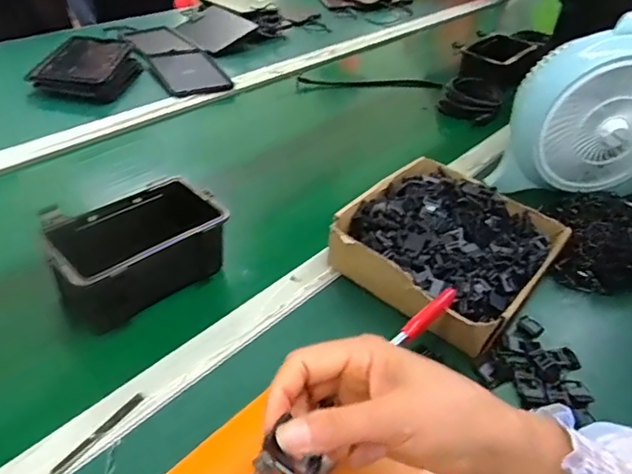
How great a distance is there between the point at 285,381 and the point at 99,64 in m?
0.77

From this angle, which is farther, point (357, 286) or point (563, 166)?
point (563, 166)

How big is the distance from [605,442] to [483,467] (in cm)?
9.9

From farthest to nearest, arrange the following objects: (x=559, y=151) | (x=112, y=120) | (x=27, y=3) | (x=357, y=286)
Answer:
(x=27, y=3) → (x=112, y=120) → (x=559, y=151) → (x=357, y=286)

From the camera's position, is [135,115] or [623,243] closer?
[623,243]

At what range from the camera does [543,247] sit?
0.62m

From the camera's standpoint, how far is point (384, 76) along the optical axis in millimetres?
1650

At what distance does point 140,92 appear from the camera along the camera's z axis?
0.93 m

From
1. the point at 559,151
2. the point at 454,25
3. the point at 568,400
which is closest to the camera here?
the point at 568,400

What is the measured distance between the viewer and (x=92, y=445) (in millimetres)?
440

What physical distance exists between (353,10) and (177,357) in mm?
1090

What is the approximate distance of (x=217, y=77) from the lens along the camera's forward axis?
969mm

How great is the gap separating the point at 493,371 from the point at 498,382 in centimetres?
1.2

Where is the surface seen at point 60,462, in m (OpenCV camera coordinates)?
(-0.204, 0.180, 0.428)

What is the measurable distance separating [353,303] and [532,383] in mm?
197

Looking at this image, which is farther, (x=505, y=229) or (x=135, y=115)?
(x=135, y=115)

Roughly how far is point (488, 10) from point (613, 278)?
1.16 meters

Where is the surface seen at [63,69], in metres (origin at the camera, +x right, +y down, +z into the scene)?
(-0.406, -0.269, 0.861)

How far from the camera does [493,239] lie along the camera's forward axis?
62.5 centimetres

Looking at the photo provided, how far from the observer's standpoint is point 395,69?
165.1 centimetres

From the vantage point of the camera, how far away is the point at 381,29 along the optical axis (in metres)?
1.23

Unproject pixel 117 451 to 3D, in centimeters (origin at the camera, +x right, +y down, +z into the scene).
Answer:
(-16.1, 17.4, 43.5)

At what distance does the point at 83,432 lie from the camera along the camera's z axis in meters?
0.46
